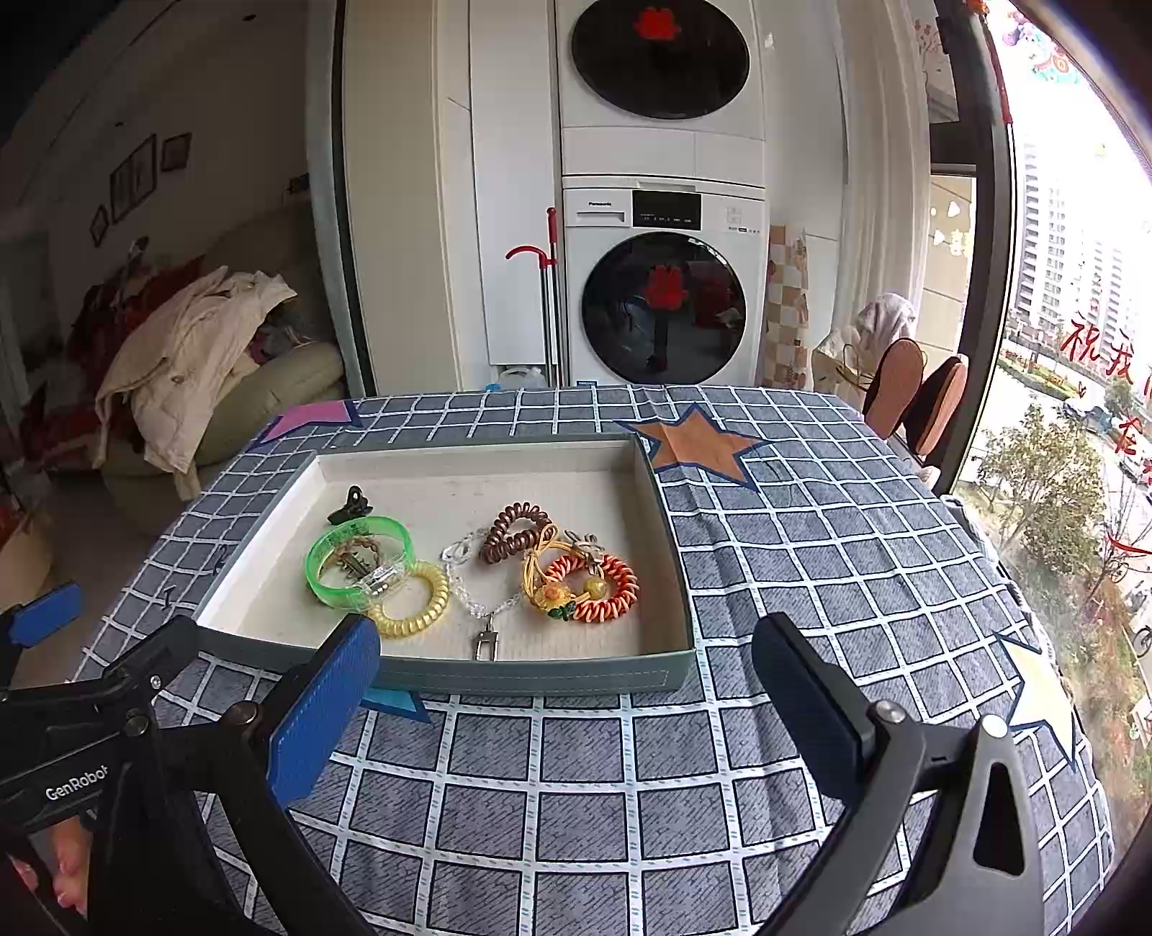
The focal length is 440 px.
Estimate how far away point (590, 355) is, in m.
1.319
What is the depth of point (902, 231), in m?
0.730
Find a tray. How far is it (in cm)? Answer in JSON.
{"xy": [261, 615], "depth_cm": 24.3}
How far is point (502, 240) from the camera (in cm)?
117.4
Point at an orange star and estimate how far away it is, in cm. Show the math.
Location: (693, 440)
Endpoints: (630, 430), (748, 451)
Span in the image = √((748 − 630)² + (451 − 430)²) = 120 px
True span ≈ 11.8 cm
Distance = focal length × true span / span in the image = 440 × 11.8 / 120 = 43.3 cm
